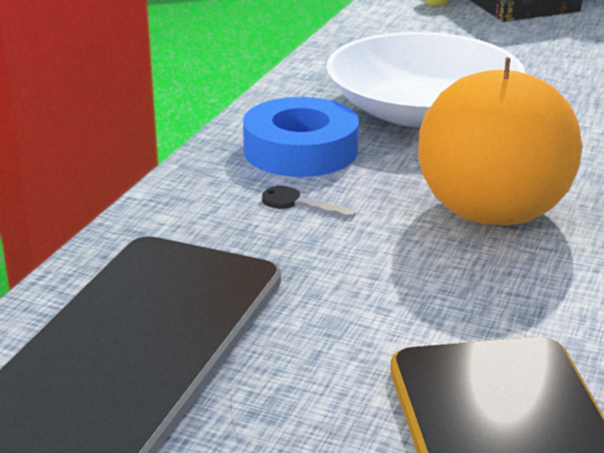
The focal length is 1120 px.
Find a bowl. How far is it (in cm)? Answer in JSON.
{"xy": [409, 71], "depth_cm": 70.7}
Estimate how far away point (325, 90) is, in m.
0.702
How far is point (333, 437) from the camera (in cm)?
41.8
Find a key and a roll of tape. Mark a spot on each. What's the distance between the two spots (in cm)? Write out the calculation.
Key: pixel (293, 198), depth: about 57.2 cm
Roll of tape: pixel (300, 147), depth: about 59.1 cm
Difference in the image plane: about 2.8 cm
Depth difference = 59.1 - 57.2 = 1.9 cm
Distance = sqrt(difference in the image plane^2 + depth difference^2) = sqrt(2.8^2 + 1.9^2) = 3.4 cm
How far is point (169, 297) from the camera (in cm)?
48.4
